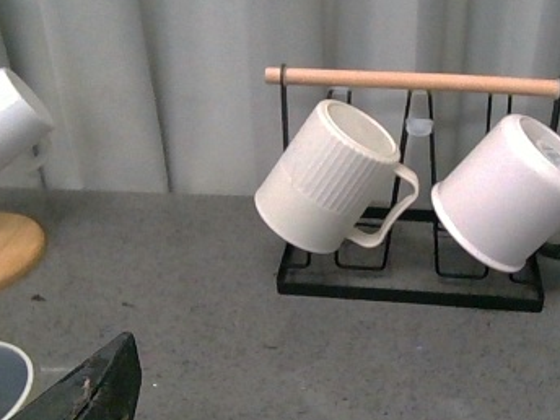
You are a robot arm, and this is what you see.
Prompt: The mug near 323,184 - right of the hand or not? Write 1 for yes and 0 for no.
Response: 0

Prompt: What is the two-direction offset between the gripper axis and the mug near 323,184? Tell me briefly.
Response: You'd move 0.9 in to the left and 6.2 in down.

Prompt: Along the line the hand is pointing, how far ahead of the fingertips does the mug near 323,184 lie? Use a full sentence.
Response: The along-axis distance from the fingertips to the mug near 323,184 works out to 13.7 in.

